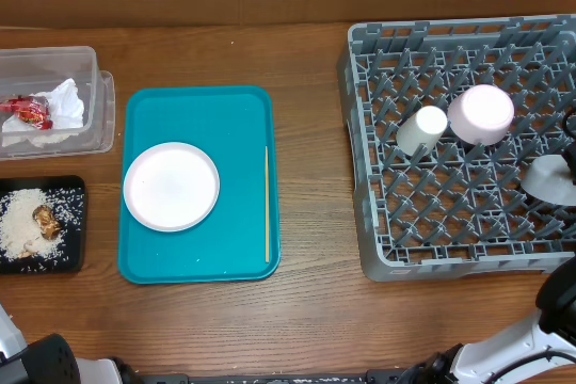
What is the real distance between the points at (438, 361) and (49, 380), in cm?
53.9
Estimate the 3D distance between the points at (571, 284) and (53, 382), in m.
0.49
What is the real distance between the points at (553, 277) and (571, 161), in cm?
30.8
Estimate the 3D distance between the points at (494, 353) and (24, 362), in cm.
53.1
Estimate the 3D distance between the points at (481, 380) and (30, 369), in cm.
55.1
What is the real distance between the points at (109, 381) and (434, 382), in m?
0.46
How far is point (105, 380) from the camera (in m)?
0.63
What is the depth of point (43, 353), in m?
0.42
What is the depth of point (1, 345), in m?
0.39
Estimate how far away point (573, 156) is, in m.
0.74
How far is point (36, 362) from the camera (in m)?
0.40
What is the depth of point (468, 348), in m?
0.67
